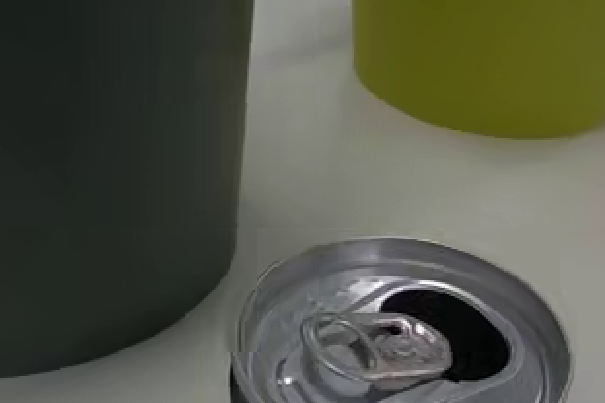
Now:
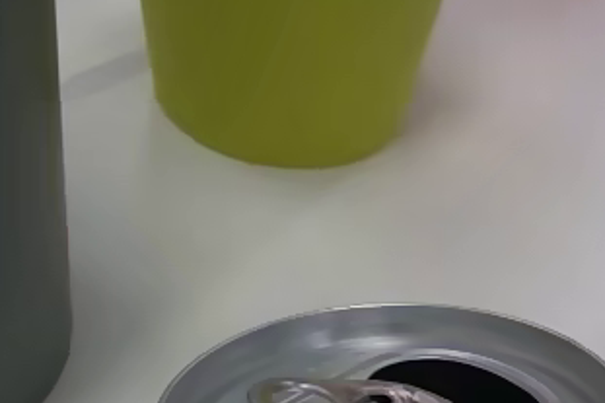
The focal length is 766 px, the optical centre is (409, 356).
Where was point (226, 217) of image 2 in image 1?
[410, 171]
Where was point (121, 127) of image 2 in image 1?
[315, 90]
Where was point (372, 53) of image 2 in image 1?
[591, 6]
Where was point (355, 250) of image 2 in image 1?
[548, 216]
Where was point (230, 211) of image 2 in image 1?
[415, 167]
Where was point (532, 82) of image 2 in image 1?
out of view
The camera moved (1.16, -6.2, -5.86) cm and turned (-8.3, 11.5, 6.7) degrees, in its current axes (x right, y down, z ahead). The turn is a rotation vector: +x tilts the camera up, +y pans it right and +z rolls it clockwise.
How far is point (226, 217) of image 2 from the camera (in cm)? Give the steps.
Match in image 1: (410, 171)
Lens distortion: small
With the camera's turn undone = (410, 171) rotated by (8.3, -11.5, -6.7) degrees = (220, 53)
Shift in y = 53 - 217 = -164 px
Pixels from centre = 53 - 356 = -303 px
Depth = (focal length * move down - pixels from centre * move ahead) / shift = (766 * (-6.2) - (-303) * (-5.86)) / (-164) = (-4749.2 - 1775.58) / (-164) = -6524.78 / (-164) = 39.8 cm
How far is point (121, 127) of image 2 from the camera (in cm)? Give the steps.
Match in image 1: (315, 90)
Lens distortion: small
With the camera's turn undone = (315, 90) rotated by (8.3, -11.5, -6.7) degrees = (99, -36)
Shift in y = -36 - 127 = -163 px
Pixels from centre = -36 - 356 = -392 px
Depth = (focal length * move down - pixels from centre * move ahead) / shift = (766 * (-6.2) - (-392) * (-5.86)) / (-163) = (-4749.2 - 2297.12) / (-163) = -7046.32 / (-163) = 43.2 cm
